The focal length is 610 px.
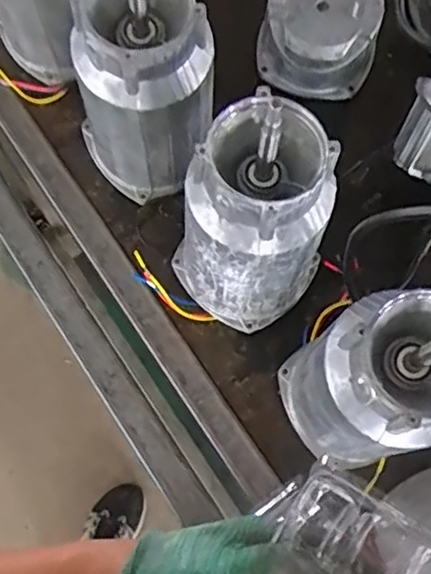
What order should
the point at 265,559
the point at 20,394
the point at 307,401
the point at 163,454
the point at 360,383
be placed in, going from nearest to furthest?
the point at 265,559
the point at 360,383
the point at 307,401
the point at 163,454
the point at 20,394

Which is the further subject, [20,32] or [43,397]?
[43,397]

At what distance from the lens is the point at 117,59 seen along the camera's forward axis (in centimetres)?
48.6

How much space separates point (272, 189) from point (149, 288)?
20.5cm

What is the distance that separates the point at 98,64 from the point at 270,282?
0.746 ft

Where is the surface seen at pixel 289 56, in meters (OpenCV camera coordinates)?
(0.081, -0.251, 0.693)

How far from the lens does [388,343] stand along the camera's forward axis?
44.2 centimetres

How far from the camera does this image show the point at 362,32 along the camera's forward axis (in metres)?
0.663

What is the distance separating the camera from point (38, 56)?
68.7 cm

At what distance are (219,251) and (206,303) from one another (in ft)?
0.433

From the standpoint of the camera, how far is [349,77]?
0.706m

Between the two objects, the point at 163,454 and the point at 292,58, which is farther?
the point at 292,58

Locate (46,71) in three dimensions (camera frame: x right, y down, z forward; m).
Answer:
(-0.189, -0.239, 0.704)

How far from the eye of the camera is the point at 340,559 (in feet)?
1.038

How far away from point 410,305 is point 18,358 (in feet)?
4.318

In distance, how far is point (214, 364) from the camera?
24.25 inches

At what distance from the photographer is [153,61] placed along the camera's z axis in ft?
1.605

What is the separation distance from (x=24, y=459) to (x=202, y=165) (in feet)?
4.242

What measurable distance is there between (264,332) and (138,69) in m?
0.279

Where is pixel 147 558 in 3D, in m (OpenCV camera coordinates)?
(-0.038, 0.152, 0.330)

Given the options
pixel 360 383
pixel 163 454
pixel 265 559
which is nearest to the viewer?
pixel 265 559

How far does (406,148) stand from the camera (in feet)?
2.079

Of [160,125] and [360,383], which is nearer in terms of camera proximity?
[360,383]
